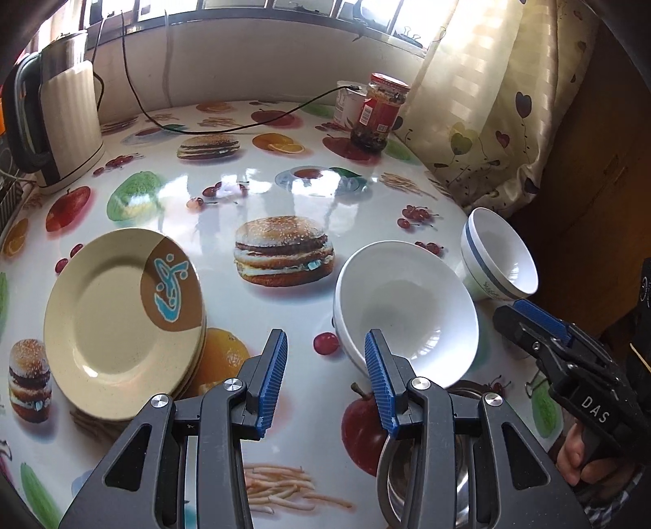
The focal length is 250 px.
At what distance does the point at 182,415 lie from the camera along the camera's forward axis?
6.2 centimetres

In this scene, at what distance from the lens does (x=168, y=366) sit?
0.408ft

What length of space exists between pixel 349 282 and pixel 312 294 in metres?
0.058

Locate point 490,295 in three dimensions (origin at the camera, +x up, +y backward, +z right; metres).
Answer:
(-0.023, -0.212, 0.169)

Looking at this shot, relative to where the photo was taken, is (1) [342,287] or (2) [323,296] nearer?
(1) [342,287]

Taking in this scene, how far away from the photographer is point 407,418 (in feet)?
0.205

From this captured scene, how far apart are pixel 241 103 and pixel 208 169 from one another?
0.869 feet

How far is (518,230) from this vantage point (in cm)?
75.3

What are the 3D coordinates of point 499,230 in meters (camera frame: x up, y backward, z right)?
(0.051, -0.243, 0.210)

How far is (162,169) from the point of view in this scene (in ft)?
0.838

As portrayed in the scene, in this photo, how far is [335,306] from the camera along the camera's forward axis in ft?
0.463

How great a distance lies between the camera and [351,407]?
16.5 centimetres

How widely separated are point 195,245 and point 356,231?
6.51 inches

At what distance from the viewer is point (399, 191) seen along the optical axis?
1.107 feet

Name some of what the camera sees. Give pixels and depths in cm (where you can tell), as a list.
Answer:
- red-lidded jar (376, 114): 33.0 cm
- kettle (61, 114)
- white bowl (407, 309): 18.7 cm
- black cable (228, 130)

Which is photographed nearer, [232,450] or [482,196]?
[232,450]

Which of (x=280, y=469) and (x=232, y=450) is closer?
(x=232, y=450)

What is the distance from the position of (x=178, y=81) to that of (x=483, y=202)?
0.732 m
